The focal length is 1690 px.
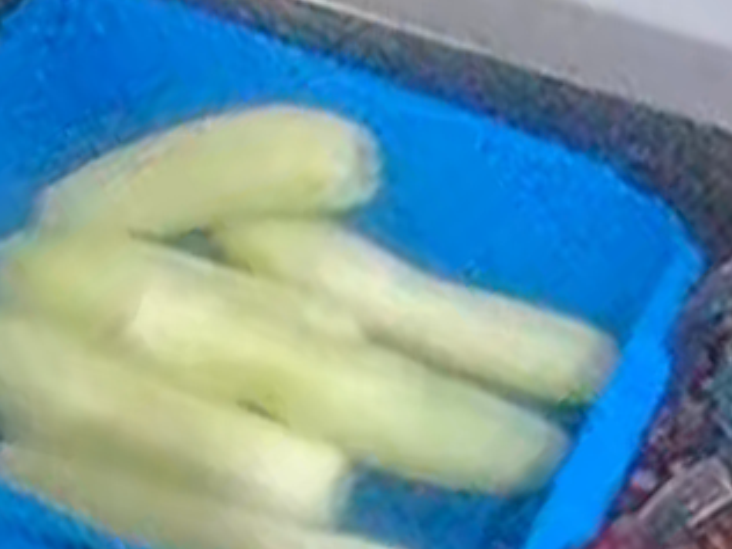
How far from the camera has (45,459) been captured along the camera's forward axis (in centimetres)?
64.7

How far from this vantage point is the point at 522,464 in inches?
25.69

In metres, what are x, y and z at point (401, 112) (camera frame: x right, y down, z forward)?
(0.015, -0.068, 0.714)

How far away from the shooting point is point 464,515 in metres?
0.642

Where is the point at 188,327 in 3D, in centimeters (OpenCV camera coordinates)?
(-7.0, 2.1, 67.0)

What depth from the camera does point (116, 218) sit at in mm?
685

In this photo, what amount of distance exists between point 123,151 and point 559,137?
0.592 feet

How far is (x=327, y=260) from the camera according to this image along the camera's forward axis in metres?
0.697

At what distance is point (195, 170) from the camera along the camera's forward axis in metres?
0.686

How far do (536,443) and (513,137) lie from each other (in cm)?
13.3

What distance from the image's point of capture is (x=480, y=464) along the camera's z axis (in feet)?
2.139

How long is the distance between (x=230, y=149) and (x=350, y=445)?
0.428 ft

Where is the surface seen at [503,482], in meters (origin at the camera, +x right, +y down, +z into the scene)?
(0.053, 0.081, 0.649)

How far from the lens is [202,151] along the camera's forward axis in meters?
0.688

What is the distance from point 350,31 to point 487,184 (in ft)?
0.281

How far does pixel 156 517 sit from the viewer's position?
0.645 metres

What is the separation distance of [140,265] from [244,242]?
4.3 cm

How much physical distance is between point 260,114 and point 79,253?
0.091 m
